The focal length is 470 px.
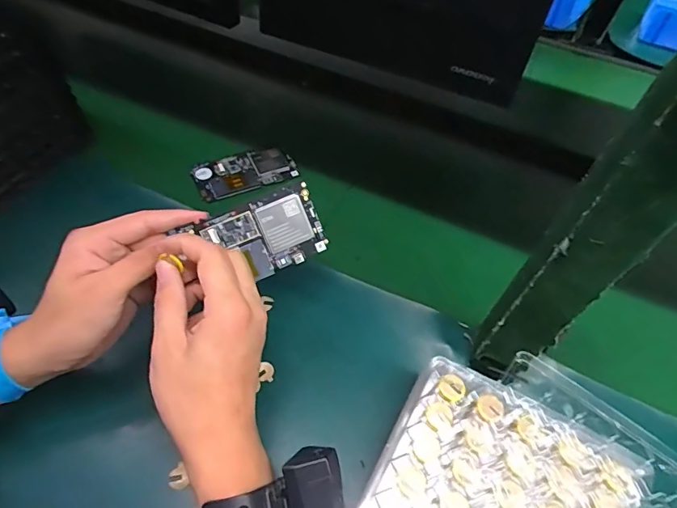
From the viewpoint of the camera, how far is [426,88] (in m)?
0.63

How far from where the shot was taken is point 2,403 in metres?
0.35

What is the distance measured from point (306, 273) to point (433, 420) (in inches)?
8.17

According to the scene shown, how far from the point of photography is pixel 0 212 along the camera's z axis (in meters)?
0.51

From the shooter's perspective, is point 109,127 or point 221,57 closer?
point 109,127

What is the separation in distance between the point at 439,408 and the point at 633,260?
0.554 ft

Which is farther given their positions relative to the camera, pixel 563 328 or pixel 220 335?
pixel 563 328

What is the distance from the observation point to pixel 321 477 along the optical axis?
29.0 cm

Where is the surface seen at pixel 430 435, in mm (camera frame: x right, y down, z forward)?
(68, 133, 341)

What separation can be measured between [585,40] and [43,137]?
86.5 centimetres

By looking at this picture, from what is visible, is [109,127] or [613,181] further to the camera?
[109,127]

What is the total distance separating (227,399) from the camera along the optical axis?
0.30 metres

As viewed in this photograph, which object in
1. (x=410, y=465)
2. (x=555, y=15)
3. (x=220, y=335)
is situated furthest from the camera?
(x=555, y=15)

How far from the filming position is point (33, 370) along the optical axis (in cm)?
33.5

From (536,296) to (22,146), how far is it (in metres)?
0.53

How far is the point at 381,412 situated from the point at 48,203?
44.9 cm

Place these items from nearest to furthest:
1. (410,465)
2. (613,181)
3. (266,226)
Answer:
1. (613,181)
2. (410,465)
3. (266,226)

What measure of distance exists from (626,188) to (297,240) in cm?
25.0

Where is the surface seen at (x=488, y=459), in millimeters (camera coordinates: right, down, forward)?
(107, 146, 332)

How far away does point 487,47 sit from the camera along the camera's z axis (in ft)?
1.87

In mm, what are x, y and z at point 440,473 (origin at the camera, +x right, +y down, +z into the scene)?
(71, 154, 326)

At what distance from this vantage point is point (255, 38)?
27.36 inches

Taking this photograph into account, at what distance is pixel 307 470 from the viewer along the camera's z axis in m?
0.29
